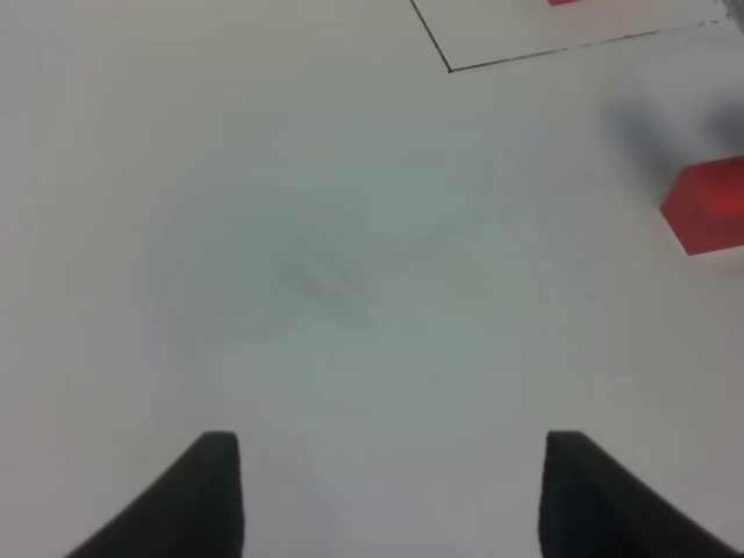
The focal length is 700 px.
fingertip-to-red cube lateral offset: 0.190 m right
